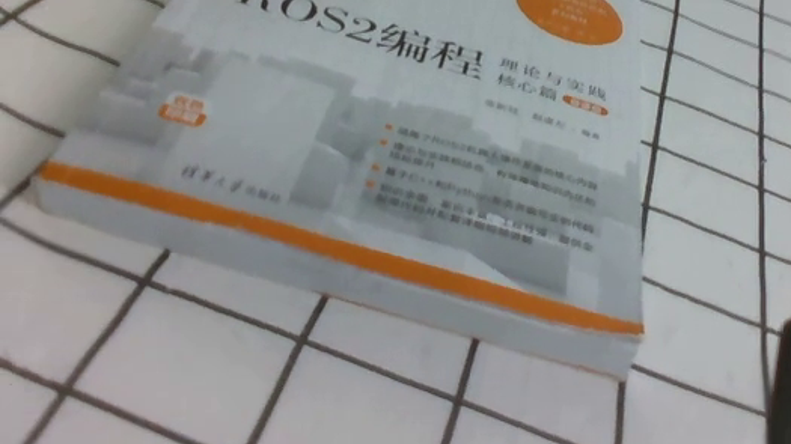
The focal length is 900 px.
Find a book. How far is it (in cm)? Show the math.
Pixel: (380, 109)
Edges: (155, 21), (639, 164)
Span in the image = √((639 − 155)² + (164 − 21)²) = 505 px
True span ≈ 18.8 cm
Depth = focal length × true span / span in the image = 900 × 18.8 / 505 = 33.5 cm
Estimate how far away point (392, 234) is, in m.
0.286
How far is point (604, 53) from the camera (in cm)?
39.8
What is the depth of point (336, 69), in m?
0.338
